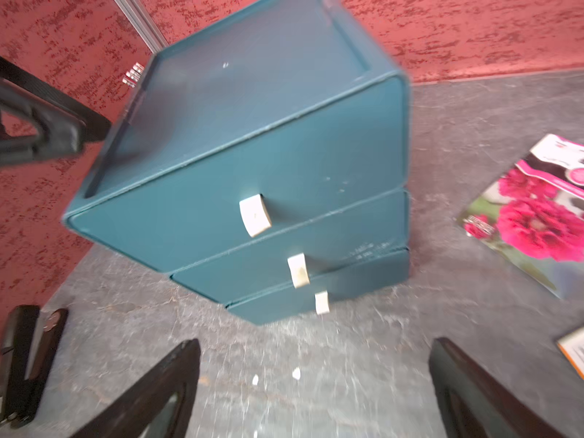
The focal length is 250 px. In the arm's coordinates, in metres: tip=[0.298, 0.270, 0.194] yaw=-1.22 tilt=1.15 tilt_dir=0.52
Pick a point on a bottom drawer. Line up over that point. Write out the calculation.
Bottom drawer: at (360, 279)
Where the gripper would land: (377, 392)
Offset right in the image ≈ 0.002 m
Offset up in the image ≈ 0.084 m
Image right, in the arm's axes = (cos(yaw), sin(yaw)) = (cos(-1.22), sin(-1.22)) = (0.344, -0.939)
Image up, in the arm's axes = (-sin(yaw), cos(yaw)) = (0.939, 0.344)
Move = offset right × image right + offset up × image up = 0.002 × (0.344, -0.939) + 0.084 × (0.939, 0.344) = (0.080, 0.027) m
Target = tip + move = (0.298, 0.270) + (0.080, 0.027) = (0.378, 0.297) m
Length of the move = √(0.080² + 0.027²) = 0.084 m
Lined up before moving (within 0.02 m)? 0.084 ≥ 0.02, so no
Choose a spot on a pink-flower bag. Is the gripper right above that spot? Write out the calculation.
Pink-flower bag: at (552, 215)
Where the gripper would land: (377, 392)
Offset right in the image ≈ 0.205 m
Offset up in the image ≈ 0.143 m
Image right, in the arm's axes = (cos(yaw), sin(yaw)) = (cos(-1.22), sin(-1.22)) = (0.344, -0.939)
Image up, in the arm's axes = (-sin(yaw), cos(yaw)) = (0.939, 0.344)
Move = offset right × image right + offset up × image up = 0.205 × (0.344, -0.939) + 0.143 × (0.939, 0.344) = (0.205, -0.143) m
Target = tip + move = (0.298, 0.270) + (0.205, -0.143) = (0.503, 0.127) m
Length of the move = √(0.205² + (-0.143)²) = 0.250 m
Lined up (within 0.02 m)? 0.250 ≥ 0.02, so no
